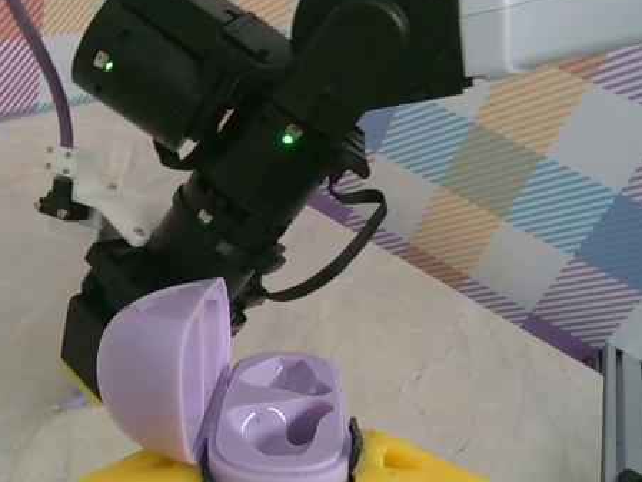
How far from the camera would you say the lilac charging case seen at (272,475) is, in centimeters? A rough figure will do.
The depth is 7 centimeters.
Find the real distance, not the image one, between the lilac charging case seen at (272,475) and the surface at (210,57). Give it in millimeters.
Approximately 211 millimeters.
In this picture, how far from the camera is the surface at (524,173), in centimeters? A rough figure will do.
Somewhere near 67 centimeters.
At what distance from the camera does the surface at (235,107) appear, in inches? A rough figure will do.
11 inches from the camera.
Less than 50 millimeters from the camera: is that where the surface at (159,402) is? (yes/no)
no
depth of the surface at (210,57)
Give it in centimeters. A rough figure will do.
About 24 centimeters from the camera.
